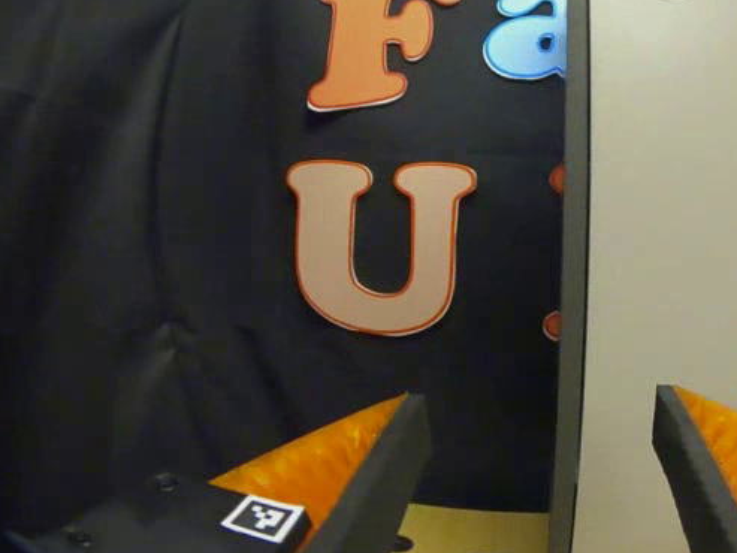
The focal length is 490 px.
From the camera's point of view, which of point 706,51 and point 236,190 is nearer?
point 706,51

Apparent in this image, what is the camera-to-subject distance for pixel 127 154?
77.2 cm

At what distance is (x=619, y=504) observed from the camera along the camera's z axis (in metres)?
0.300

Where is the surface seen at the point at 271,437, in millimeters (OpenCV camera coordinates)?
(-215, 364, 907)

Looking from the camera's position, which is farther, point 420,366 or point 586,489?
point 420,366

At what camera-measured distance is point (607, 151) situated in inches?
10.95

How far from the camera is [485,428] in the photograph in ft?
2.567

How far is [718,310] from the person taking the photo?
25.8cm

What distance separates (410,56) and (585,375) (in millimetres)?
692

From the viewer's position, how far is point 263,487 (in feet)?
0.350

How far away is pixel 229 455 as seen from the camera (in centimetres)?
89.3

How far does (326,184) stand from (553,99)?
417 mm

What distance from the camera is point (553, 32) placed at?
0.669 metres

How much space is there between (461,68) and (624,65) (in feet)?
1.696

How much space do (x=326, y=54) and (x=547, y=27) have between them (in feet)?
1.352

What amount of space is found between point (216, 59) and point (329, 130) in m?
0.305

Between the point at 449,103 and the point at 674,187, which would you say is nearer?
the point at 674,187

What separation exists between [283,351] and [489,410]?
382 mm

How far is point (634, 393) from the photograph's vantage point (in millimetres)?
286

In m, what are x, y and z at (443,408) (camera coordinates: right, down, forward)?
(0.112, 0.262, 0.800)

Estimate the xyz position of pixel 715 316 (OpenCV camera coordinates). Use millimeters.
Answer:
(225, 42, 260)
